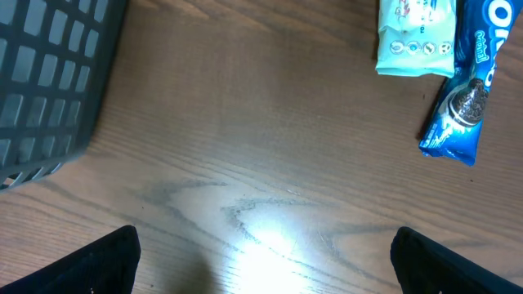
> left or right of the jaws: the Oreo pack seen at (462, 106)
right
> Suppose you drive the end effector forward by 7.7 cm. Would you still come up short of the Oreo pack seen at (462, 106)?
yes
